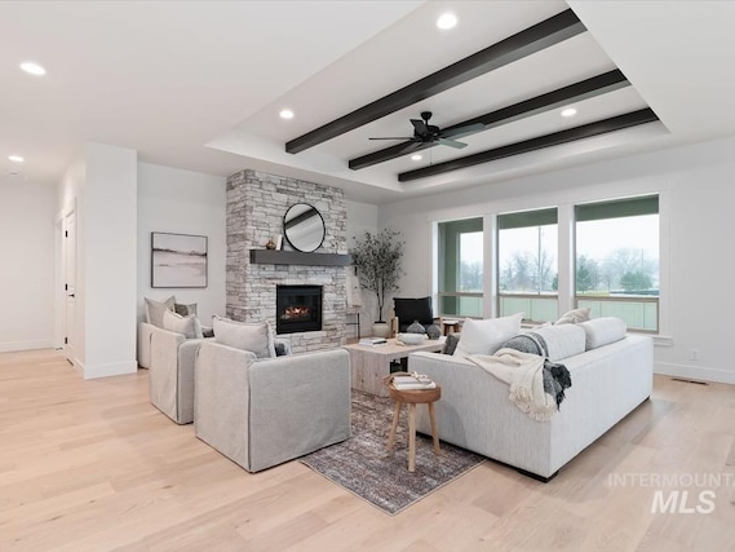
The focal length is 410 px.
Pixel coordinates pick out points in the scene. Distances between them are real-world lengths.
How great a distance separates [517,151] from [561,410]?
4289 millimetres

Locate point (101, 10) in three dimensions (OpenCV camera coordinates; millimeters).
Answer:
(-1632, -1623, 2468)

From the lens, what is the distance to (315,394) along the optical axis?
108 inches

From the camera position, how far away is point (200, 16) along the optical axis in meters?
2.55

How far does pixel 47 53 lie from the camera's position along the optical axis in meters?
2.90

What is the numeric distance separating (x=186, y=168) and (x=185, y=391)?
3.85 meters

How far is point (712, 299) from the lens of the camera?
193 inches

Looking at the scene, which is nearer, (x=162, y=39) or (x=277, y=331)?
(x=162, y=39)

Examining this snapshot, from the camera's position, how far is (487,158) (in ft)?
19.9

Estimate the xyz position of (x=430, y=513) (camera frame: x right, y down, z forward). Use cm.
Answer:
(31, 119, 207)

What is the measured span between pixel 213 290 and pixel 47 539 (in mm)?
4694

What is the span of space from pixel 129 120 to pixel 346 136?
2541 mm

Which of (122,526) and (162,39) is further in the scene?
(162,39)

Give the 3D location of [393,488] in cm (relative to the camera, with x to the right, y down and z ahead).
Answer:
(14, 118, 229)

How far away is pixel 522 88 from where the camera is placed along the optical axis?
4073mm

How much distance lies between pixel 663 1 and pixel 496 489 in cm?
292

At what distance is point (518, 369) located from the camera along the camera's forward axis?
2471mm

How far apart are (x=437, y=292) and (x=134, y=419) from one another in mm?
5644

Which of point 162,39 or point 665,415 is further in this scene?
point 665,415

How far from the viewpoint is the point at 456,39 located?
10.4ft

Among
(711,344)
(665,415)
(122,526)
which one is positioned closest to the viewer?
(122,526)

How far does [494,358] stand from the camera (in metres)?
2.66

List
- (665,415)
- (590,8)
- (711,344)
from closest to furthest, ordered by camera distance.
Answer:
1. (590,8)
2. (665,415)
3. (711,344)
